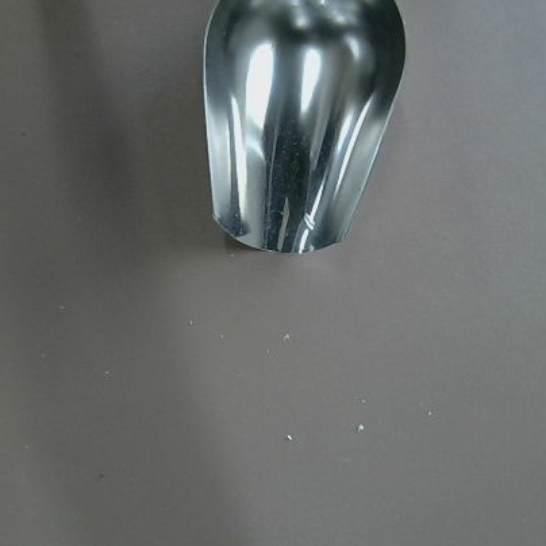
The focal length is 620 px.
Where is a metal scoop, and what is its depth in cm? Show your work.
Location: (303, 62)
Opposite edges: (204, 95), (395, 95)
Size in the image = 395 - 204 = 191 px
True size ≈ 9.3 cm
Distance from the camera = focal length * true size / size in the image = 620 * 9.3 / 191 = 30.2 cm
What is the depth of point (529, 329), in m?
0.338
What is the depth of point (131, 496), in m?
0.347
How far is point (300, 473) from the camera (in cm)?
34.4
